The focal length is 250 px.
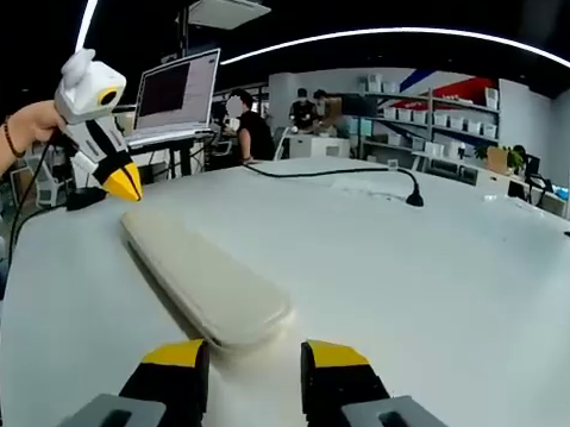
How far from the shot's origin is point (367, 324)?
15.7cm

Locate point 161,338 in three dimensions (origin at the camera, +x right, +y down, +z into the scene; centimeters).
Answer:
(-7.8, 8.0, 13.2)

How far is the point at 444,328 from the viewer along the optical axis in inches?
5.73

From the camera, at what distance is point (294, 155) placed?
11.231ft

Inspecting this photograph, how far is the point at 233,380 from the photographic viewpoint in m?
0.11

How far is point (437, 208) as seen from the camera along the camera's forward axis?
434 millimetres

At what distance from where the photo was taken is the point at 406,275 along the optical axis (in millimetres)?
217

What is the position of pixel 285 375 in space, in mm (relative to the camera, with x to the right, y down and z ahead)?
(2, 88, 117)

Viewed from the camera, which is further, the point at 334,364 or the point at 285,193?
the point at 285,193

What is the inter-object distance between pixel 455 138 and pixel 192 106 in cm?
483.1

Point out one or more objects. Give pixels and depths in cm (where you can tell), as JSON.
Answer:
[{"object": "white table", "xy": [438, 289], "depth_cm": 19.3}, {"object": "closed cream cutlery case", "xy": [202, 278]}, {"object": "black cable", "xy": [355, 171]}, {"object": "open laptop", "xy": [176, 93], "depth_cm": 63.4}]

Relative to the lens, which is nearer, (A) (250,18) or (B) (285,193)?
(B) (285,193)

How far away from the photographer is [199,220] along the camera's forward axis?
1.085 ft

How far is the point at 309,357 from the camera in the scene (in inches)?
3.61

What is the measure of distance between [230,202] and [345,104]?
4.03 metres

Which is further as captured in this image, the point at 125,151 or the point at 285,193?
the point at 285,193

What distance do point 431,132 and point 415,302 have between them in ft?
16.31

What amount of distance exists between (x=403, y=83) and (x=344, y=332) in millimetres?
5557
